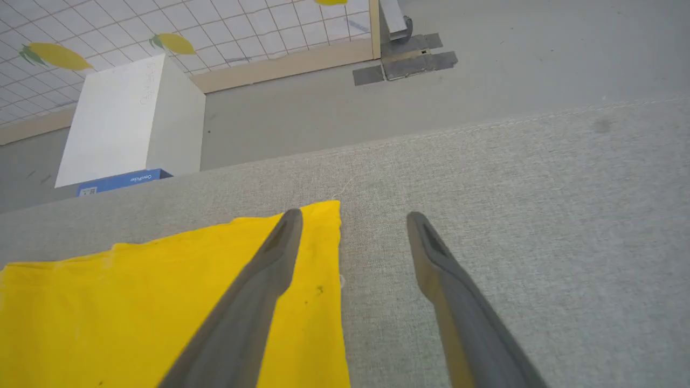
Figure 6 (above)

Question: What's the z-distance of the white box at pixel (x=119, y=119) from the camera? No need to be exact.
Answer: 563 millimetres

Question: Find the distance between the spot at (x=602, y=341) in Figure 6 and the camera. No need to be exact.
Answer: 139 millimetres

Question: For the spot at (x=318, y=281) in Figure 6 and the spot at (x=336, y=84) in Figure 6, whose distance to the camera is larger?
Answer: the spot at (x=336, y=84) in Figure 6

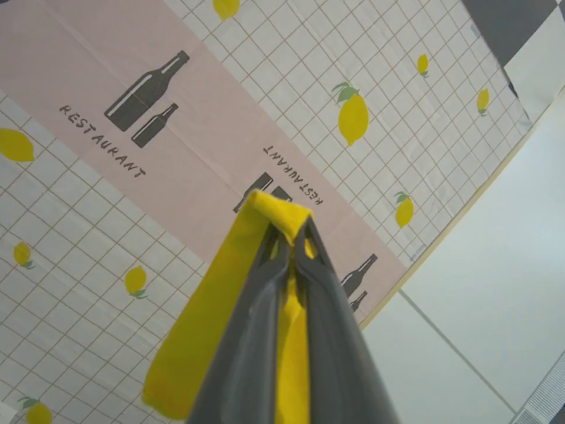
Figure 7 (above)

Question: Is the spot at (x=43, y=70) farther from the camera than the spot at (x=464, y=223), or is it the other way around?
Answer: the spot at (x=464, y=223)

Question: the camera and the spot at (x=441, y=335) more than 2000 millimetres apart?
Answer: no

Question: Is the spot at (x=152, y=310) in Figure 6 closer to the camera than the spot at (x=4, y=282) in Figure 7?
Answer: yes

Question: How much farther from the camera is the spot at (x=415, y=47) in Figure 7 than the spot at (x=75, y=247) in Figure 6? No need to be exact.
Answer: 462 millimetres

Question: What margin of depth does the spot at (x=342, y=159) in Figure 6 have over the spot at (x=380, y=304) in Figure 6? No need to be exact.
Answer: 47 millimetres

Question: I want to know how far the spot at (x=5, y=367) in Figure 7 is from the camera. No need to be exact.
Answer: 530 millimetres

